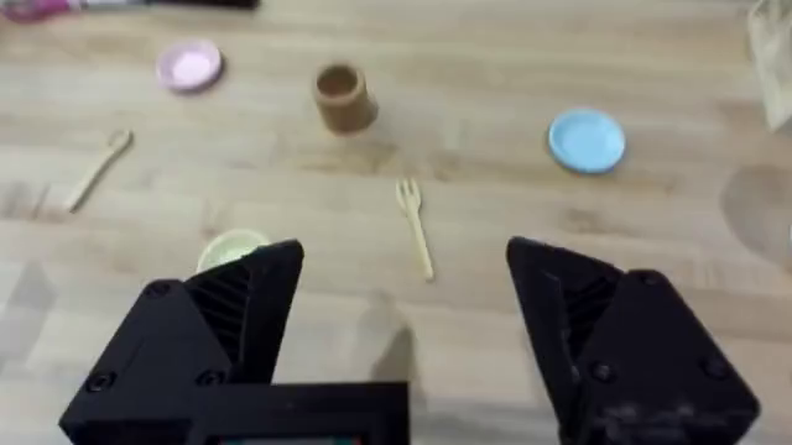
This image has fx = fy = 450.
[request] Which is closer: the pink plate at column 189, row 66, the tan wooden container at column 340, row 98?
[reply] the tan wooden container
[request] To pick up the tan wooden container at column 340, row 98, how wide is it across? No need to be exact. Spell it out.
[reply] fifty-seven millimetres
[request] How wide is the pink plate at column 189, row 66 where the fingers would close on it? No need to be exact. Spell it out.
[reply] eighty-three millimetres
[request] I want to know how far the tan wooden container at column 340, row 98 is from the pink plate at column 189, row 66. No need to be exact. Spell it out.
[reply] two hundred thirty-five millimetres
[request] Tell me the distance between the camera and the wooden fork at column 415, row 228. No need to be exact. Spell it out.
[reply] four hundred sixty-one millimetres
